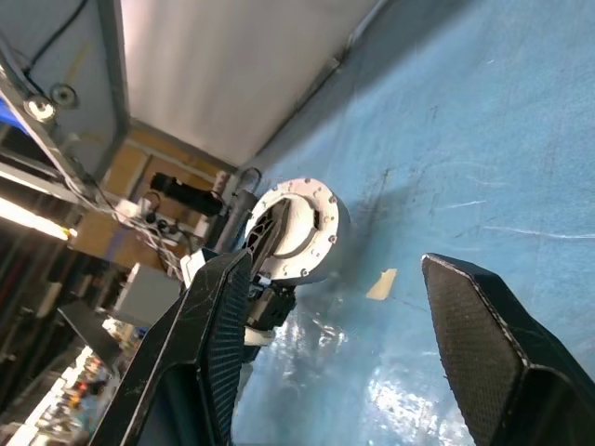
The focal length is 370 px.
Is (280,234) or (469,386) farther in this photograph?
(280,234)

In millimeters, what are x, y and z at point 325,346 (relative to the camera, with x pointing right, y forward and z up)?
(27, 307, -100)

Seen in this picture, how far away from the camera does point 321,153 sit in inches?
22.35

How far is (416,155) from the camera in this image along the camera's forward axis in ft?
1.033

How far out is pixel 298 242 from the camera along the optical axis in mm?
291

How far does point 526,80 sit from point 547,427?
23.8cm

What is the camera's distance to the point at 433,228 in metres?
0.251

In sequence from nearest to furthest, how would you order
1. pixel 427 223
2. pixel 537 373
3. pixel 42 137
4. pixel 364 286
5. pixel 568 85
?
pixel 537 373
pixel 568 85
pixel 427 223
pixel 364 286
pixel 42 137

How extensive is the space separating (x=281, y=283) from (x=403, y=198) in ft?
0.404

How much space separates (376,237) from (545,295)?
15.5 cm

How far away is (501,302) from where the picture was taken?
2.84 inches

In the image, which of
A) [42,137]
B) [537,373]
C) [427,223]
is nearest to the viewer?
[537,373]

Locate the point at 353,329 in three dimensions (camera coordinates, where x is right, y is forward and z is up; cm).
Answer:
(4.6, 28.2, -7.9)

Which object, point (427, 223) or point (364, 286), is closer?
point (427, 223)

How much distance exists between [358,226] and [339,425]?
17.1cm

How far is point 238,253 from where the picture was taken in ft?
0.316

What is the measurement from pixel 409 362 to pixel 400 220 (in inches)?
4.50

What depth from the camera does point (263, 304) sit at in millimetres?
297

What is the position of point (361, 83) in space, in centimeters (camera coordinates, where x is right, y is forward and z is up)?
(10.0, 54.2, 21.2)

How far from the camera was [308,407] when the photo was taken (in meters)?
0.290

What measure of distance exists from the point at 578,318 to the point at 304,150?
549 millimetres

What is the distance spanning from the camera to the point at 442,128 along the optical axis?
0.974ft

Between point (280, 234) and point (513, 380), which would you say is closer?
point (513, 380)
